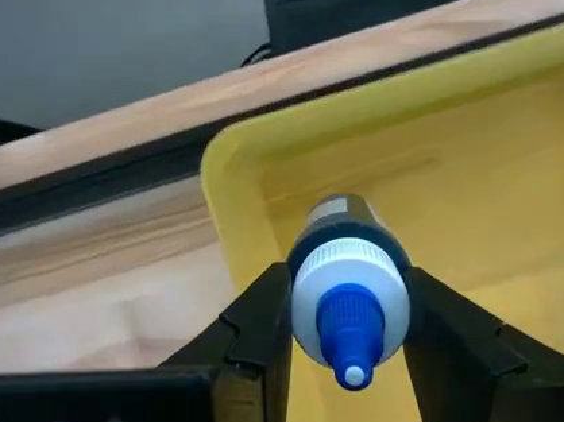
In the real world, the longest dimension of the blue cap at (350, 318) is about 0.021 m.
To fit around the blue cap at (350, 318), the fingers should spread 0.012 m.
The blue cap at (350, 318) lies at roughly 0.083 m from the camera.
